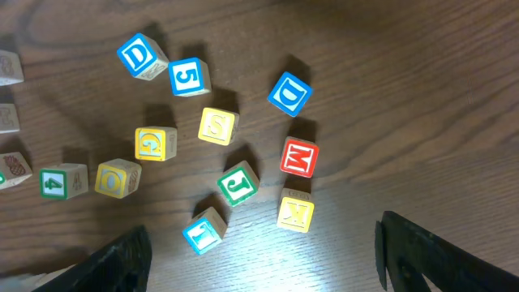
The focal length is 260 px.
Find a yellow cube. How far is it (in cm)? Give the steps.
Position in the image: (219, 124)
Opposite edges: (200, 122), (235, 130)
Span in the image = sqrt((235 - 200)^2 + (130 - 122)^2) = 36 px
Actual span: about 3.3 cm
Depth = focal length * actual span / span in the image = 260 * 3.3 / 36 = 23.8 cm
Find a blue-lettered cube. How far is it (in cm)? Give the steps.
Position in the image: (290, 93)
Opposite edges: (280, 109), (299, 80)
Span in the image = sqrt((299 - 280)^2 + (109 - 80)^2) = 35 px
Actual span: about 3.1 cm
Depth = focal length * actual span / span in the image = 260 * 3.1 / 35 = 23.0 cm
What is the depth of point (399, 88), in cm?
25.6
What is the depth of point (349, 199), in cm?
27.3
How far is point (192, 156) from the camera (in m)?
0.281
